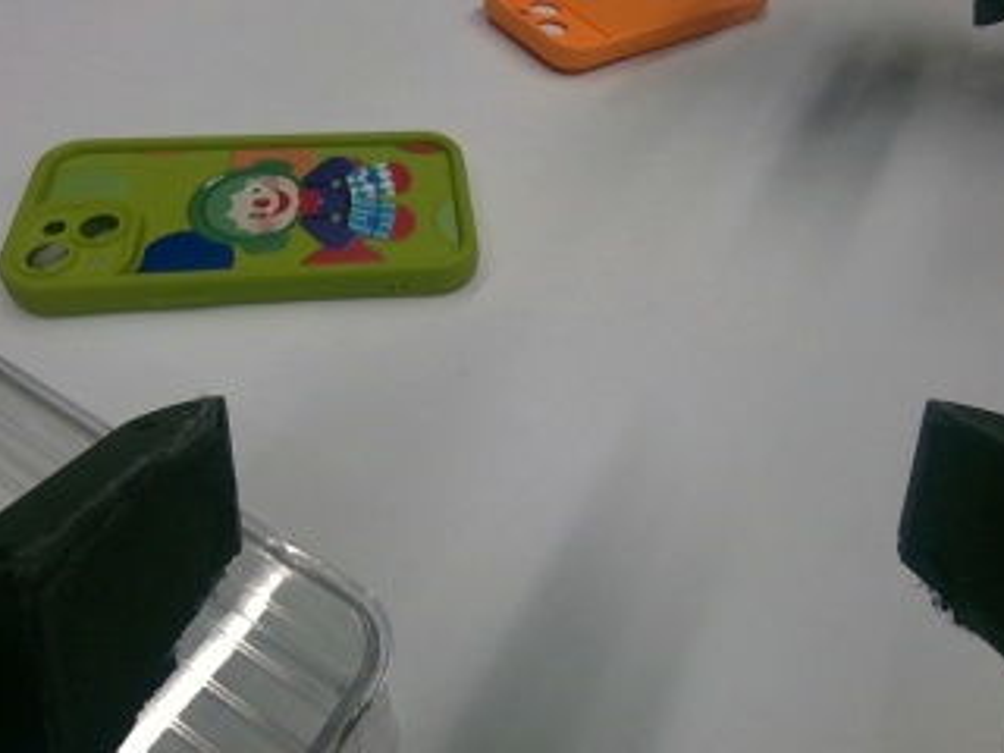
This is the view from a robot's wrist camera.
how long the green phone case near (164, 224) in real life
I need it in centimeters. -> Approx. 14.8cm.
